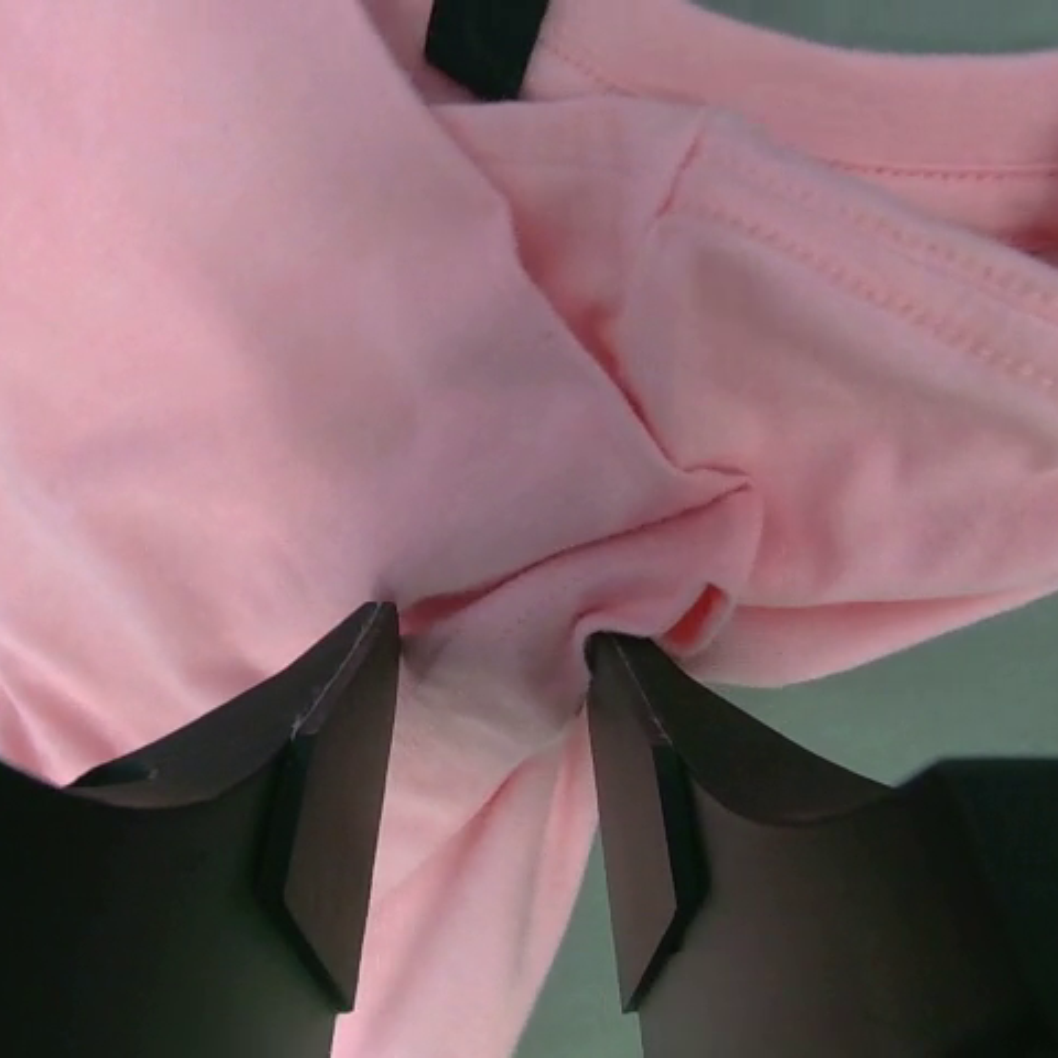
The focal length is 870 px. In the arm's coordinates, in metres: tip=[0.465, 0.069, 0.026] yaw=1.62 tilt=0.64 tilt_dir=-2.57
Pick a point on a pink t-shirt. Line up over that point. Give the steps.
Pink t-shirt: pixel (772, 353)
Going straight down, the gripper lands at: (487, 632)
Error right in the image ≈ 0.043 m
Error up in the image ≈ 0.050 m
Image right, in the arm's axes = (cos(yaw), sin(yaw)) = (cos(1.62), sin(1.62)) = (-0.049, 0.999)
Image up, in the arm's axes = (-sin(yaw), cos(yaw)) = (-0.999, -0.049)
Move = error right · image right + error up · image up = 0.043 · (-0.049, 0.999) + 0.050 · (-0.999, -0.049) = (-0.052, 0.041) m
New position = tip + move = (0.465, 0.069) + (-0.052, 0.041) = (0.413, 0.110) m
Length of the move = √((-0.052)² + 0.041²) = 0.066 m
Lined up already (within 0.02 m)? 0.066 ≥ 0.02, so no
